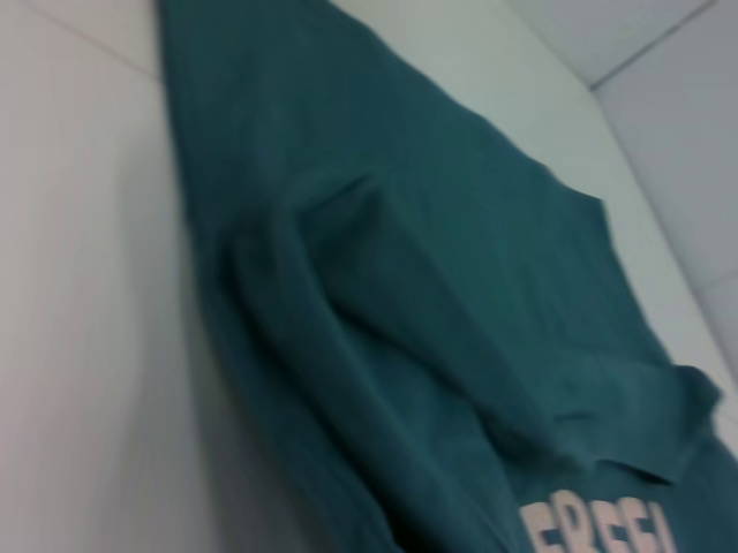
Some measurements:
How far from the camera would you say pixel (537, 175) is?
Answer: Roughly 62.7cm.
Compared with pixel (617, 39), is pixel (394, 123) closer to the camera? Return a boolean.
Answer: True
Could you estimate how far pixel (419, 477) is from the camera?
Answer: It's roughly 24.4cm from the lens.
Quick check: how far is pixel (617, 39) from pixel (183, 346)?
Answer: Straight line: 96.2cm.
